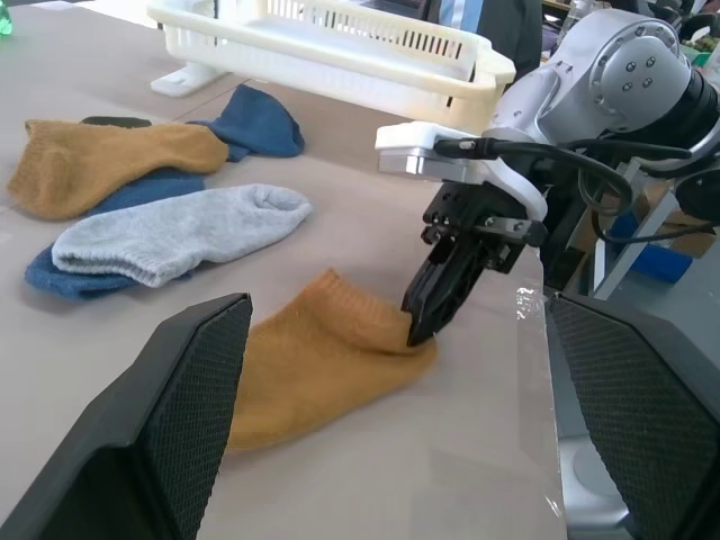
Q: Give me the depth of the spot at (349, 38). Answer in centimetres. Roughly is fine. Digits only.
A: 61
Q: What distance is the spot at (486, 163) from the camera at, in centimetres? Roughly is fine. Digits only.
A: 23
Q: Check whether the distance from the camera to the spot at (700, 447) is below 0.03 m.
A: no
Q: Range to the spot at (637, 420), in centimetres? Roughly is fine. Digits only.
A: 7
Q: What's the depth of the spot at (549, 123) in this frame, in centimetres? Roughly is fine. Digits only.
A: 26
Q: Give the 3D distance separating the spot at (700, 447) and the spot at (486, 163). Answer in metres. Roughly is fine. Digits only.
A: 0.19
